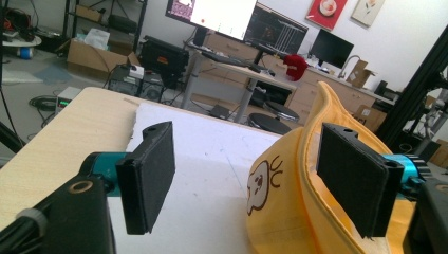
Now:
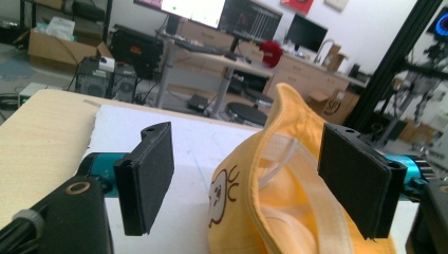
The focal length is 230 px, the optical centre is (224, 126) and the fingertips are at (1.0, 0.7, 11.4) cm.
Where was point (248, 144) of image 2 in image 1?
[289, 138]
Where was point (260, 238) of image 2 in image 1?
[308, 219]
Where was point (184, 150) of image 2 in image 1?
[217, 149]
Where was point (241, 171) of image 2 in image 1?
[284, 160]
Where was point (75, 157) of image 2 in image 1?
[119, 146]
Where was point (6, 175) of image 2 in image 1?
[63, 156]
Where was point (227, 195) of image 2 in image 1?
[270, 182]
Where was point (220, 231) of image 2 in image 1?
[262, 216]
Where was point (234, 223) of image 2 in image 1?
[278, 207]
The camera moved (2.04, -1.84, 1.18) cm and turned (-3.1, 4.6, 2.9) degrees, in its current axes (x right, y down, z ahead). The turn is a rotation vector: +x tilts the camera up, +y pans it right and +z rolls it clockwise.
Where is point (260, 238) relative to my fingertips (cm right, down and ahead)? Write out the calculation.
Same point in image 1: (308, 219)
Lens distortion: small
Without the rotation = (308, 219) rotated by (3.1, -4.6, -2.9) degrees = (290, 199)
Disparity in y = 199 - 238 = -39 px
Pixels from centre = 199 - 126 = 73 px
Depth = (focal length * move down - pixels from centre * move ahead) / disparity = (230 * (-1.84) - 73 * 1.18) / (-39) = (-423.2 - 86.14) / (-39) = -509.34 / (-39) = 13.1 cm
Right of the camera = (x - centre x) * depth / focal length = (260 - 224) * 13.1 / 230 = 2.1 cm
Down from the camera = (y - centre y) * depth / focal length = (238 - 126) * 13.1 / 230 = 6.4 cm
Offset = (right, down, depth) - fingertips = (2.1, 6.4, 13.1) - (1.0, 0.7, 11.4) = (1.1, 5.7, 1.7) cm
Would closing now pinch that exact spot? no
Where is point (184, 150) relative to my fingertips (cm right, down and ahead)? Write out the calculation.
Same point in image 1: (217, 149)
Lens distortion: small, but the point shifts too little to triangulate reliably
Depth by eye ≈ 32.9 cm
Right of the camera = (x - centre x) * depth / focal length = (184 - 224) * 32.9 / 230 = -5.7 cm
Down from the camera = (y - centre y) * depth / focal length = (150 - 126) * 32.9 / 230 = 3.4 cm
Offset = (right, down, depth) - fingertips = (-5.7, 3.4, 32.9) - (1.0, 0.7, 11.4) = (-6.7, 2.7, 21.5) cm
Would closing now pinch that exact spot? no
